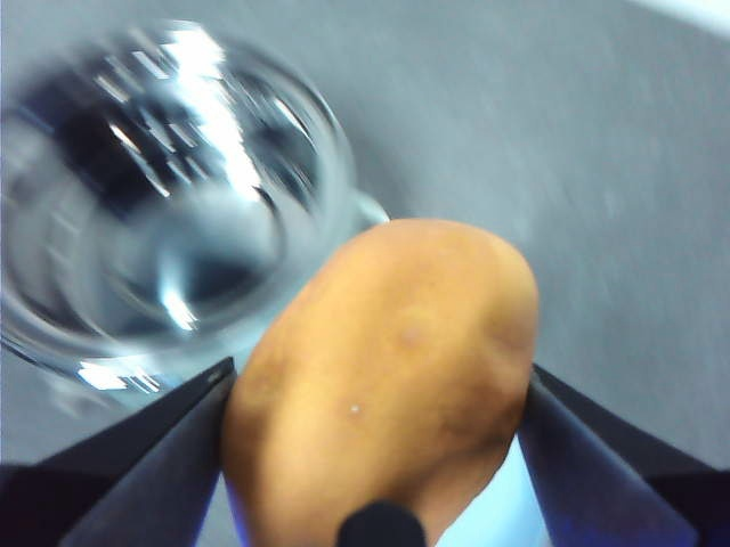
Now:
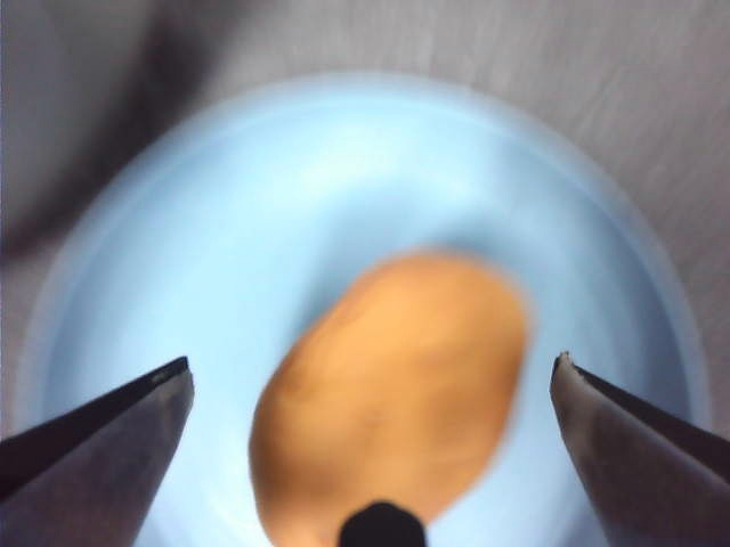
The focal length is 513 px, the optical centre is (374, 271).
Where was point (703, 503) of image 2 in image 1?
on the gripper
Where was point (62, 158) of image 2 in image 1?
hidden
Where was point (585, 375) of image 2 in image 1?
on the gripper
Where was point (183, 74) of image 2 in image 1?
hidden
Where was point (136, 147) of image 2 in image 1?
hidden
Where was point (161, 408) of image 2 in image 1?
on the gripper
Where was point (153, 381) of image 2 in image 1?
on the gripper
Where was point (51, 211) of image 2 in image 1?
hidden
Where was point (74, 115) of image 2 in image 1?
hidden
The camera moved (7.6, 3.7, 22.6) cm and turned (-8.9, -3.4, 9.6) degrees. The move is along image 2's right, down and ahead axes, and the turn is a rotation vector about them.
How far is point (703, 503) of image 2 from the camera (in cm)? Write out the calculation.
In image 1: it moves with the camera, so can't triangulate
Depth ≈ 8.3 cm
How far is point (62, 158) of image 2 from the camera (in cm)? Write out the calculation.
In image 1: hidden, so can't triangulate
Depth ≈ 16.6 cm
